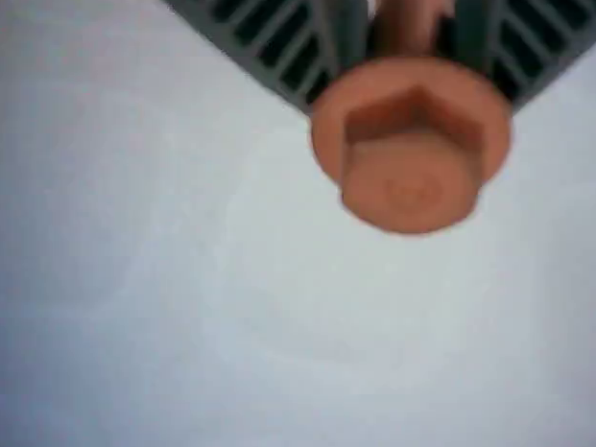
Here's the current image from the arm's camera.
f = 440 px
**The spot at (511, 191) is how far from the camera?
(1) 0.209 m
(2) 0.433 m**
(1) 0.209 m

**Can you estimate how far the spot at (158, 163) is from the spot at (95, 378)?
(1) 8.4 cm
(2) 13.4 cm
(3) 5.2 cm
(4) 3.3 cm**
(2) 13.4 cm

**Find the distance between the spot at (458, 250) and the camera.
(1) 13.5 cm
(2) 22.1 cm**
(2) 22.1 cm

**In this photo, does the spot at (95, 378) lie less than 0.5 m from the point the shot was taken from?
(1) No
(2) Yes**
(2) Yes

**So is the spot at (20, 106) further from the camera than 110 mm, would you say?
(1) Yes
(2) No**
(1) Yes

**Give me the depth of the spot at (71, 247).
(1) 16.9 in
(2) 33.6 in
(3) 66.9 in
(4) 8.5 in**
(4) 8.5 in

